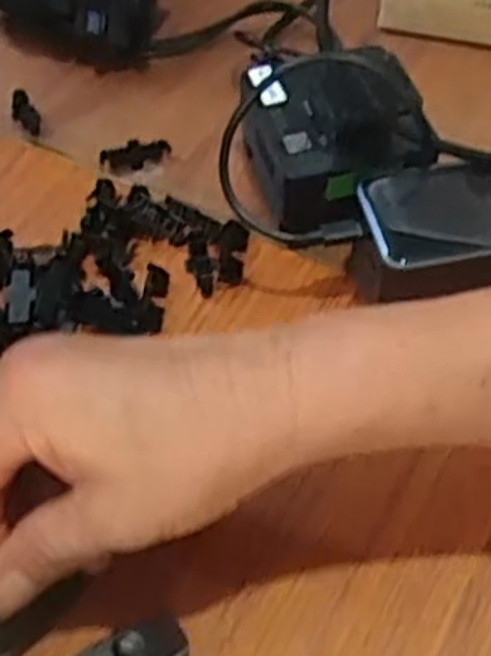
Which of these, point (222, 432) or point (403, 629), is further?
point (403, 629)

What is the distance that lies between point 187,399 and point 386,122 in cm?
17.8

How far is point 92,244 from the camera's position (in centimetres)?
43.3

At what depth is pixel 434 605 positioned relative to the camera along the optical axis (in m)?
0.330

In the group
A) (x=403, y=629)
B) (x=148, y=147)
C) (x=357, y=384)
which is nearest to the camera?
(x=357, y=384)

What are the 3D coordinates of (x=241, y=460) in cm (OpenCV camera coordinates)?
(-0.1, 3.9, 27.5)

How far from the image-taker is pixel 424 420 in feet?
0.901

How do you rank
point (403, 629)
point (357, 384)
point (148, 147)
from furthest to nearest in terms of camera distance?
point (148, 147) → point (403, 629) → point (357, 384)

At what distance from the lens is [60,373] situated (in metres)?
0.278

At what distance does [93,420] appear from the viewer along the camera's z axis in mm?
272

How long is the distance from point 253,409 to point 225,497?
0.094 ft

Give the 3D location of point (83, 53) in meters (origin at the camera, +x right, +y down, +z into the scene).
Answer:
(-0.088, -0.149, 0.520)

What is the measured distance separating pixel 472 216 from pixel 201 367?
14.5 cm

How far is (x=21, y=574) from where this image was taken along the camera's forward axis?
299mm

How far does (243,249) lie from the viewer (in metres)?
0.431

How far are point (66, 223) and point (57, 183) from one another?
33mm

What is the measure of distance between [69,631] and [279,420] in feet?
0.407

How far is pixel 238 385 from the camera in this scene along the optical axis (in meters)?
0.278

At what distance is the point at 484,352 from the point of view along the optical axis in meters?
0.273

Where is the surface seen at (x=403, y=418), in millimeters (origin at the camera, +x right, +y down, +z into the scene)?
(46, 27, 275)

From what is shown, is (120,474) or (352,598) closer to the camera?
(120,474)

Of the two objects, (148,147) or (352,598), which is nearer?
(352,598)
